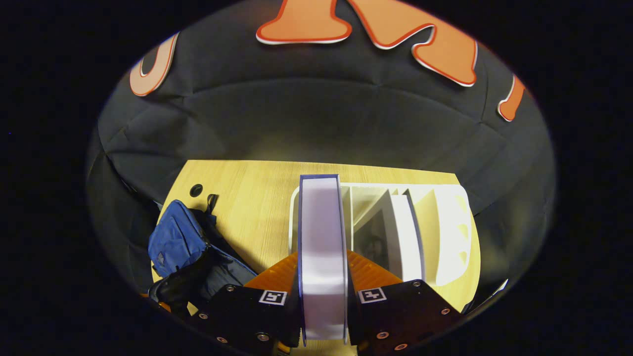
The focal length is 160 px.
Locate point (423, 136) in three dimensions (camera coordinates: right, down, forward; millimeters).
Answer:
(251, -123, 302)

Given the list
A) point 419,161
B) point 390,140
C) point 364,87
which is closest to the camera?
point 364,87

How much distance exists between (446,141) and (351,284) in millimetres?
436

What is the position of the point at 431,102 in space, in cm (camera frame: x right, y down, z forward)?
(21.4, -17.1, 20.3)

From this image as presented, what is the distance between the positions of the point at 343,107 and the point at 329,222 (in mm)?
233

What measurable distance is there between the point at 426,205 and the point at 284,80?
34.7 cm

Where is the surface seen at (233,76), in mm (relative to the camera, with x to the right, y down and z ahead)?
(-135, -191, 171)

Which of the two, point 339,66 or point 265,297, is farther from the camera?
point 339,66

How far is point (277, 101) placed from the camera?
23.5 cm

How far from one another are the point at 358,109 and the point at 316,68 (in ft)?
0.375

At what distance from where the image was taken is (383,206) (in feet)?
0.590

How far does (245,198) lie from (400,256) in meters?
0.388

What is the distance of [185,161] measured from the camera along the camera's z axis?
466 millimetres

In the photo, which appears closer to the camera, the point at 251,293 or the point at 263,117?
the point at 251,293

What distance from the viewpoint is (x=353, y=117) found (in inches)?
10.79

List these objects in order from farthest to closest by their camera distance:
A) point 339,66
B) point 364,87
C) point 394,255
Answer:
point 364,87, point 339,66, point 394,255

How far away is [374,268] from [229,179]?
465mm

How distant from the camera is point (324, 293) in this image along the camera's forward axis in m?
0.079

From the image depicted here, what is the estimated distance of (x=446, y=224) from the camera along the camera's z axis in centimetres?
20.4

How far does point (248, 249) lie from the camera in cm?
31.0

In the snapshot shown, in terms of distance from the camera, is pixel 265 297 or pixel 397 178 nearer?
pixel 265 297

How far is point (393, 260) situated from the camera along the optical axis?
0.133 meters

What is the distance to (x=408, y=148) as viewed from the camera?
0.356 metres
